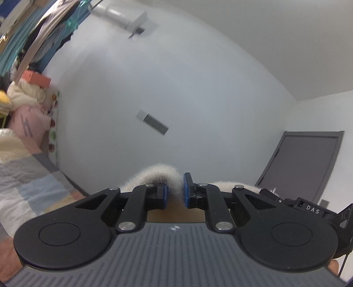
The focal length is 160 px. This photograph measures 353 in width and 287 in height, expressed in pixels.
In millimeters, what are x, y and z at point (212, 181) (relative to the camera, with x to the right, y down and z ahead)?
(411, 499, 1856)

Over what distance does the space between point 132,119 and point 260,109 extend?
5.241 feet

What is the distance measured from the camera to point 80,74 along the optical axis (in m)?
1.650

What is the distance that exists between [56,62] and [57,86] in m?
0.359

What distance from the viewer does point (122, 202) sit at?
9.0cm

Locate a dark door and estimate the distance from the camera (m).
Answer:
[304,163], 1.374 m

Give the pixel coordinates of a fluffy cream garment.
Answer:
(158, 173)

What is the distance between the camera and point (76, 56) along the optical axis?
5.330 feet

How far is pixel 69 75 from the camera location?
1627mm

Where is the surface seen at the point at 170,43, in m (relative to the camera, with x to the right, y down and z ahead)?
(-0.077, -1.150, 1.773)

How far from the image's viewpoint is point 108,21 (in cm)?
163.3

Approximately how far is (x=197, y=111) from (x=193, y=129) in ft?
0.704

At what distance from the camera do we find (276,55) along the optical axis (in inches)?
61.90

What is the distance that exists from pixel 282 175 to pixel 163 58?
1.959 meters

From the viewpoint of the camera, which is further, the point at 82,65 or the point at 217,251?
the point at 82,65

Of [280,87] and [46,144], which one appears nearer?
[46,144]

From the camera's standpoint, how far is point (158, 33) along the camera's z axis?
68.71 inches

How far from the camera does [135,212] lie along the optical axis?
2.78 inches

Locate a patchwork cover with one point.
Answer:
(26, 183)

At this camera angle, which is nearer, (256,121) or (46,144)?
(46,144)
